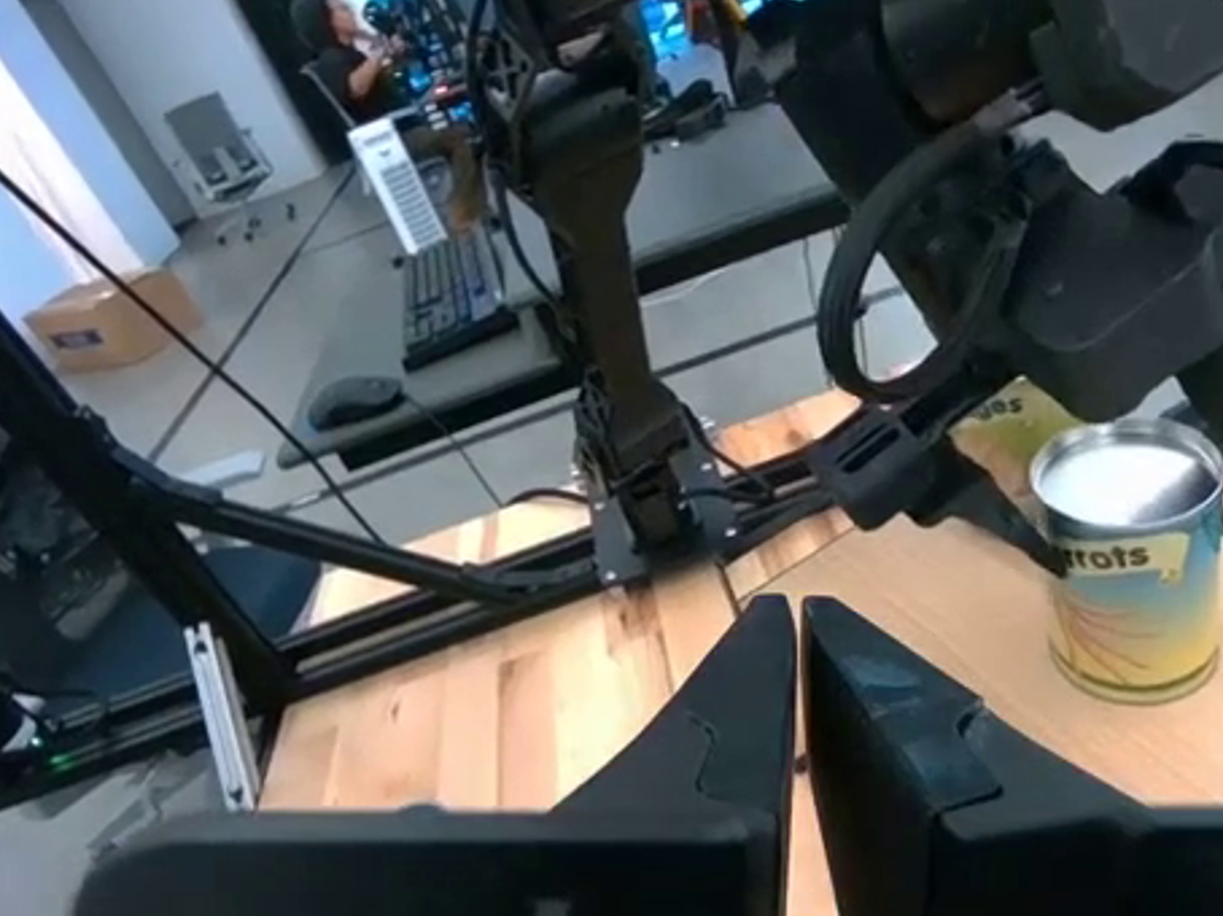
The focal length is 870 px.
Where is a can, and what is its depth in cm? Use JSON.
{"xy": [1124, 472], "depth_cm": 33.9}
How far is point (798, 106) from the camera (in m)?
0.26
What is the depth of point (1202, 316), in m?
0.23
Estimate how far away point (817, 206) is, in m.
1.00
